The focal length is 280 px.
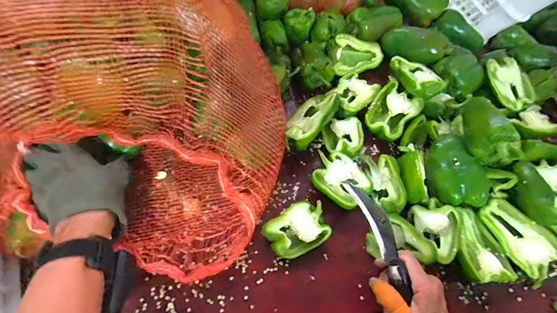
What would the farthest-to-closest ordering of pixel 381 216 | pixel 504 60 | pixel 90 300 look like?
pixel 504 60, pixel 381 216, pixel 90 300

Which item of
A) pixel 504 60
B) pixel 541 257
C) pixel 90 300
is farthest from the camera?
pixel 504 60

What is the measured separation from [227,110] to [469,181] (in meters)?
0.374

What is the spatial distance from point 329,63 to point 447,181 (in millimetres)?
280

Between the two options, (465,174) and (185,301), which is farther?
(465,174)

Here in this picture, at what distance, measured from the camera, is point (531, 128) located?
0.513m

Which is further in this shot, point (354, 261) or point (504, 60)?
point (504, 60)

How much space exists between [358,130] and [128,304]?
41.9 cm

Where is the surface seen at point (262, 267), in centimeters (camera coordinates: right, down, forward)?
(-2.2, 15.5, 39.5)

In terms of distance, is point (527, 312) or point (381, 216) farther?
point (527, 312)

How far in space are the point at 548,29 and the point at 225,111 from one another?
846 millimetres

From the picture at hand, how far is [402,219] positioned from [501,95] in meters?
0.353

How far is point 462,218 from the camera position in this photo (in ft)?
1.375

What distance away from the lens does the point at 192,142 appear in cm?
43.3

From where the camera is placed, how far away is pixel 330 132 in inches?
19.18

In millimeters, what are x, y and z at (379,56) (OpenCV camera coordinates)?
(207, -204, 579)

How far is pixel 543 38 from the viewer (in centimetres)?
73.0

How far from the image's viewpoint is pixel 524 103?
52.6 centimetres

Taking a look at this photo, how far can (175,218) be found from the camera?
0.422 meters

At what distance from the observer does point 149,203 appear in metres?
0.433

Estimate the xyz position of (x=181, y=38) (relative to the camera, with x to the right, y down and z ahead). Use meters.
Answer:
(-0.126, -0.154, 0.369)

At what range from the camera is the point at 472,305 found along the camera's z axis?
38.2 cm

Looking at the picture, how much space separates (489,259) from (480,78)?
0.349m
